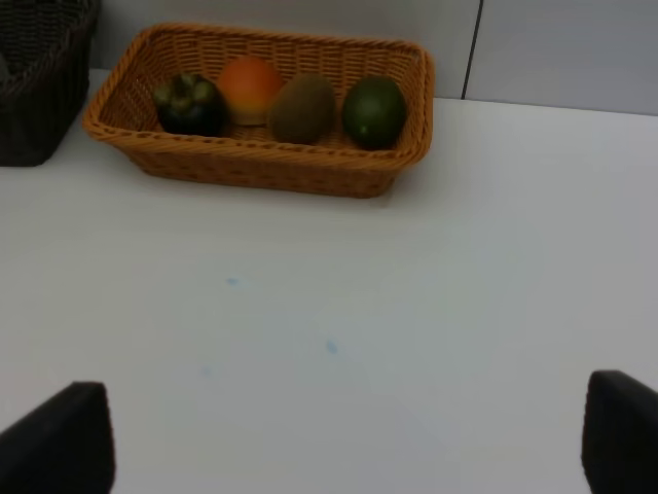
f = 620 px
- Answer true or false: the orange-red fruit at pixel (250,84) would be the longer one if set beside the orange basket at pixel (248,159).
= false
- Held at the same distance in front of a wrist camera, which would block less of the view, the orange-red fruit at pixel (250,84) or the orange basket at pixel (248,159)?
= the orange-red fruit
